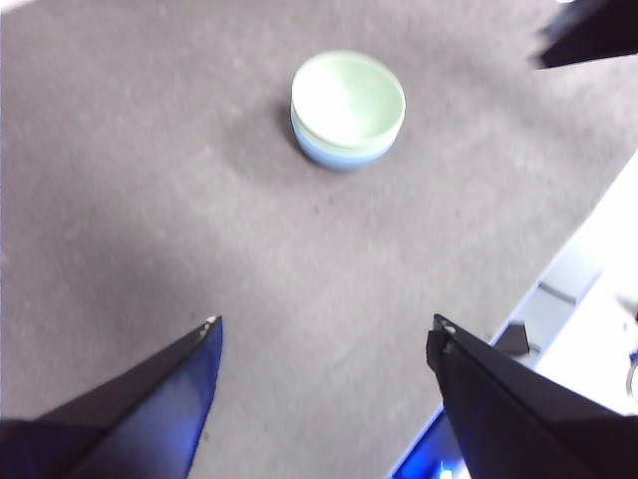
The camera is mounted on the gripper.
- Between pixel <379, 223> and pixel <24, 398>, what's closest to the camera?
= pixel <24, 398>
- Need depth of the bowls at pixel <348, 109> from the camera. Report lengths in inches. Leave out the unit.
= 25.6
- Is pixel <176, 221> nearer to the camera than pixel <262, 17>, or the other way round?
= pixel <176, 221>
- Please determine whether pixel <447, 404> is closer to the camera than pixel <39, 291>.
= Yes.
